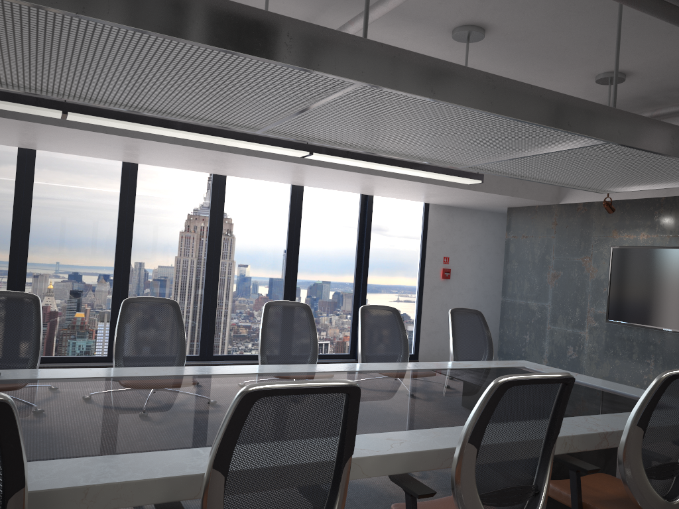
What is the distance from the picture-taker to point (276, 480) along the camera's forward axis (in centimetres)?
186

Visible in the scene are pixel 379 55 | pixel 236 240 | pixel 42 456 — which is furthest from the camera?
pixel 236 240

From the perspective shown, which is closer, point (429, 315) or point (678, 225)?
point (678, 225)

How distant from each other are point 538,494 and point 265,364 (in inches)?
102

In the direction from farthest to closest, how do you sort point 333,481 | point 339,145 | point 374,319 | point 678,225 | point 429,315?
1. point 429,315
2. point 678,225
3. point 374,319
4. point 339,145
5. point 333,481

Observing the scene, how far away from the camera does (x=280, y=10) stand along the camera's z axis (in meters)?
4.39

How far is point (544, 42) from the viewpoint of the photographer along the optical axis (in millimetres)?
4614

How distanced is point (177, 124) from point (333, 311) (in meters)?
4.67

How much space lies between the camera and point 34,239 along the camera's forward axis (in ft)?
22.7

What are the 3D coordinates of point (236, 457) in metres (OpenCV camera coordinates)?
(-0.31, 0.61, 1.78)

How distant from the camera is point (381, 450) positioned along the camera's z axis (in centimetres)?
242

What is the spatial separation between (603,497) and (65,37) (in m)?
3.18

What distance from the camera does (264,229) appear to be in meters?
8.26

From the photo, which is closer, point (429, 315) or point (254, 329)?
point (254, 329)

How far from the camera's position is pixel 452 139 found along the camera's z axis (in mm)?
3616

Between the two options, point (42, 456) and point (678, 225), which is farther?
point (678, 225)

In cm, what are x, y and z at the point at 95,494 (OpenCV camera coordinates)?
(-77, 76, 187)

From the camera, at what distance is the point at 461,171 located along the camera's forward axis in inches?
238

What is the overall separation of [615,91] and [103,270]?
6093 mm

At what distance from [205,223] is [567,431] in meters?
5.88

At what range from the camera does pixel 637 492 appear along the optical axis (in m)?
2.61

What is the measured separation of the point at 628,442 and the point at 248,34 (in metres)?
2.37

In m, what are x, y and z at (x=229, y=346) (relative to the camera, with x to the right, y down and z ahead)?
(-1.51, 1.26, 8.05)
